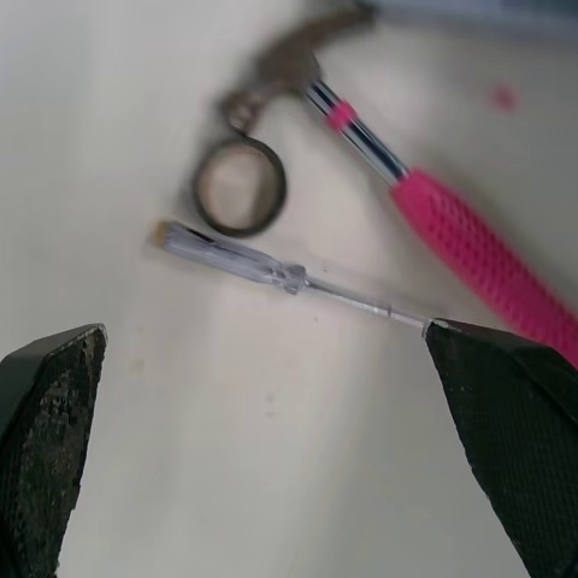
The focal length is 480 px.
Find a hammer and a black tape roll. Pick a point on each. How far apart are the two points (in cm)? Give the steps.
Hammer: at (442, 219), depth ≈ 17.5 cm
Black tape roll: at (265, 204), depth ≈ 19.7 cm
Offset across the image ≈ 6.4 cm
Depth offset = 19.7 - 17.5 = 2.2 cm
Total distance = sqrt(offset across the image^2 + depth offset^2) = sqrt(6.4^2 + 2.2^2) = 6.8 cm
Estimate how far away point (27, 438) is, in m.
0.064
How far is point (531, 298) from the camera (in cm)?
17.1
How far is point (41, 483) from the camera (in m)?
0.068
